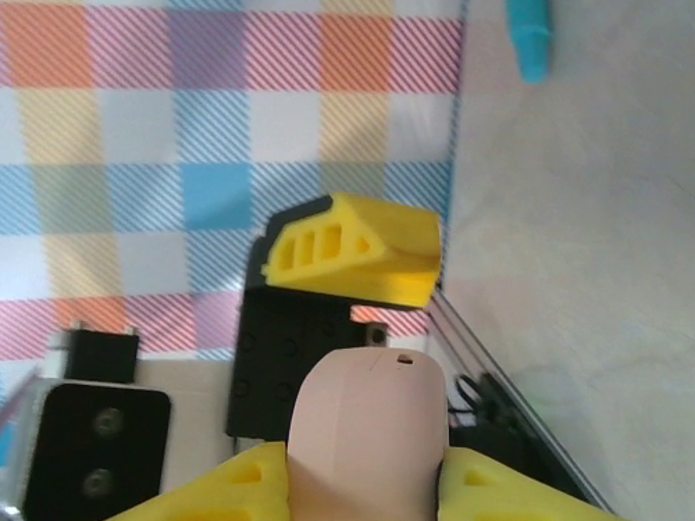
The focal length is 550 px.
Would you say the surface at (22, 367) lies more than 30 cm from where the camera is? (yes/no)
Yes
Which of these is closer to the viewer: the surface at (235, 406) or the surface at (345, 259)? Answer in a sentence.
When the surface at (235, 406) and the surface at (345, 259) are compared by distance to the camera, the closer is the surface at (345, 259).
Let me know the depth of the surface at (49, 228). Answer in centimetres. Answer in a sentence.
From the lens, the surface at (49, 228) is about 68.2 cm away.
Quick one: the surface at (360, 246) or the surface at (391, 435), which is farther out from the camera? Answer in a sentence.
Of the pair the surface at (391, 435) and the surface at (360, 246), the one farther out is the surface at (360, 246).
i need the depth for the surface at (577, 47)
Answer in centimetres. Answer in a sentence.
The estimated depth of the surface at (577, 47) from the camera is 41.0 cm.
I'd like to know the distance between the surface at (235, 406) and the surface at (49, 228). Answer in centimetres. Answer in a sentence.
Measured in 3D, the distance from the surface at (235, 406) to the surface at (49, 228) is 60.2 cm.
